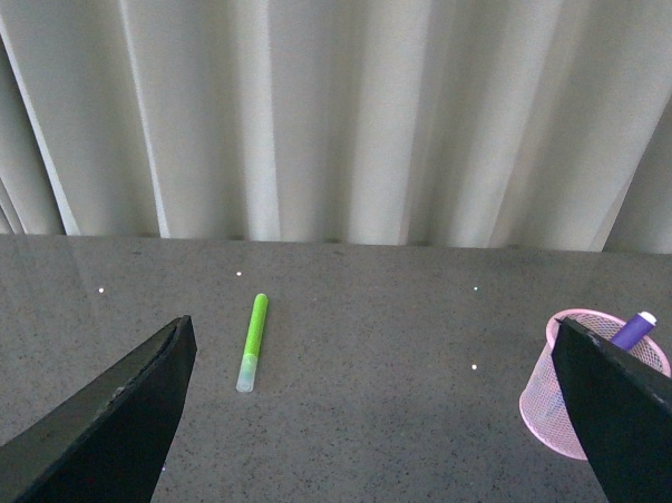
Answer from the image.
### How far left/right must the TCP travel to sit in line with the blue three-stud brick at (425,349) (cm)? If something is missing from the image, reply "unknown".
unknown

### What's the remaining forward stroke to the purple pen at (638,327) (cm)? If something is missing from the image, reply "unknown".
17.2 centimeters

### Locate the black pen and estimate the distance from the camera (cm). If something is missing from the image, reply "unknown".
unknown

